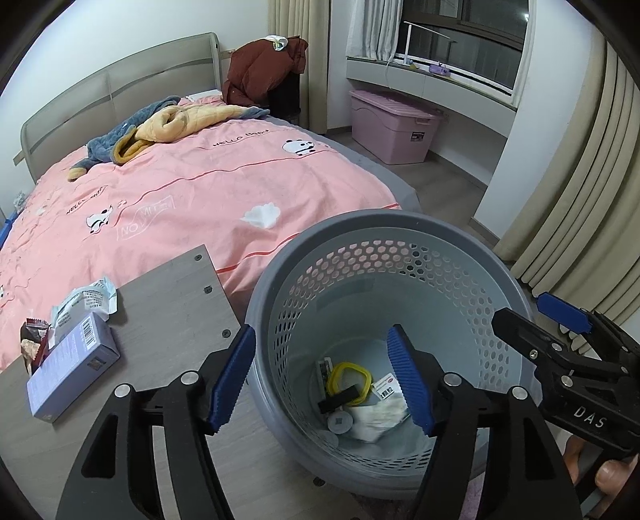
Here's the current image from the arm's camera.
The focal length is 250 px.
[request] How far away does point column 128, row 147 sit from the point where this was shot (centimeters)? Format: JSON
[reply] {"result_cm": 64.5}
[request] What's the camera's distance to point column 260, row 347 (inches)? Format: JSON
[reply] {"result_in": 6.3}
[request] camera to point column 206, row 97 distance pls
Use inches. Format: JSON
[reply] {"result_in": 46.4}
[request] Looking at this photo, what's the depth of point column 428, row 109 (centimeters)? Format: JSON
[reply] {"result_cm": 148.7}
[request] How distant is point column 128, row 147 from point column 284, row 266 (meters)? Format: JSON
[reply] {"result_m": 0.979}
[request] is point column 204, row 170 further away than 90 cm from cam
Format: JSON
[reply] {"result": false}
